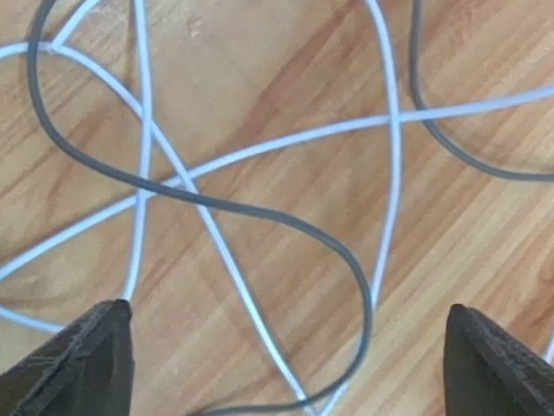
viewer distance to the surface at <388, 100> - 212 millimetres
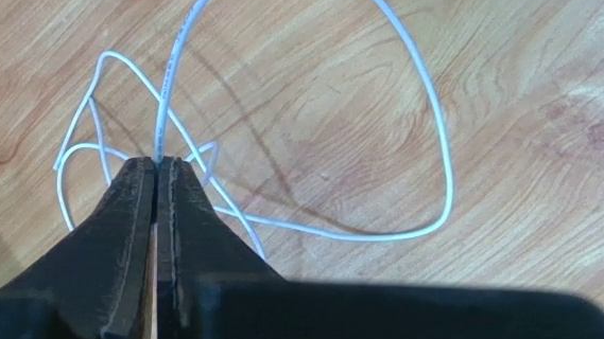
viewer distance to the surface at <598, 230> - 239 millimetres
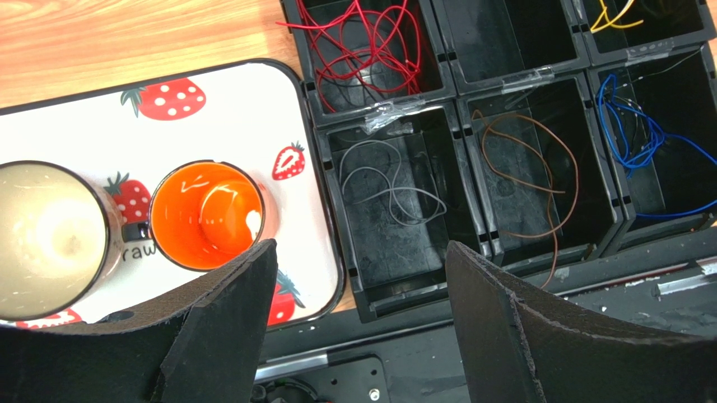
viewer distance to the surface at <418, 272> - 376 millimetres
